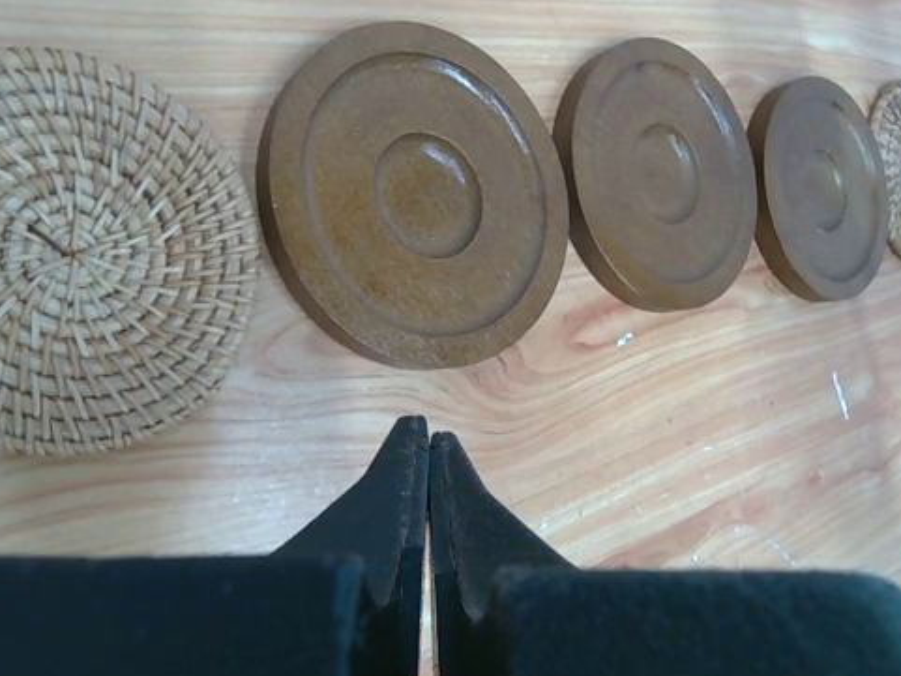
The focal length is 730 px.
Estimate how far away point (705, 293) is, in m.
0.30
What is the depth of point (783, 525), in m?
0.34
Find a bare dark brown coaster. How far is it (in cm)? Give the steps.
Position in the image: (825, 208)
Endpoints: (811, 77), (828, 301)
Size in the image = √((828 − 811)² + (301 − 77)²) = 225 px
True size ≈ 10.8 cm
Distance = focal length × true size / size in the image = 730 × 10.8 / 225 = 35.0 cm
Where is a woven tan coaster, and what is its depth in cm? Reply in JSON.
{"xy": [42, 246], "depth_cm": 17.7}
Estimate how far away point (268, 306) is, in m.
0.21
